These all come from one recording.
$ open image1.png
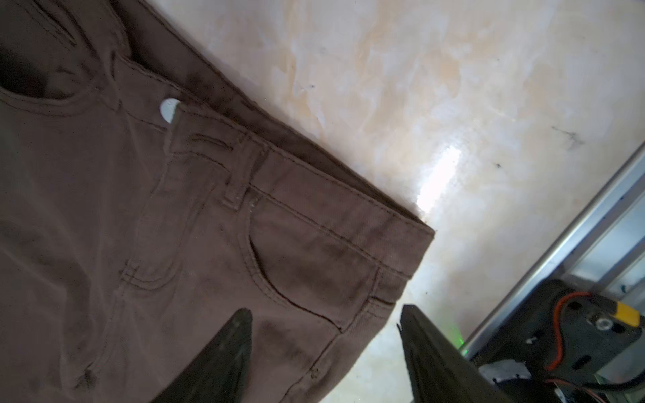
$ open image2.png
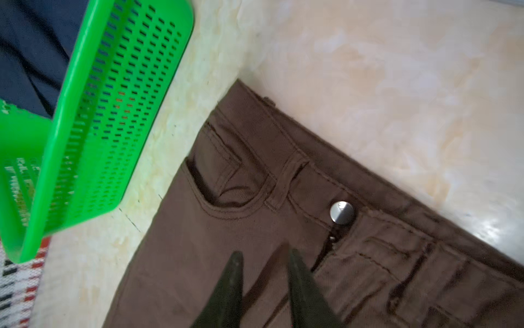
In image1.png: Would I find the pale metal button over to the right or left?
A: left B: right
A: left
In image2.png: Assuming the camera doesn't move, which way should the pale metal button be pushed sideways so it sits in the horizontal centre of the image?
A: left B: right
A: left
